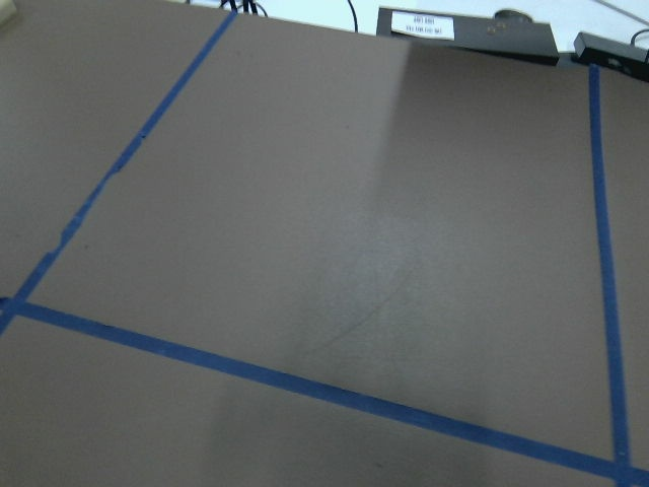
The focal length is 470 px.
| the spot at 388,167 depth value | 39.4 cm |
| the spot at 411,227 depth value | 36.6 cm |
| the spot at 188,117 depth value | 40.8 cm |
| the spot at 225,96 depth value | 42.3 cm |
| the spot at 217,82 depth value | 43.1 cm |
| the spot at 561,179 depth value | 39.9 cm |
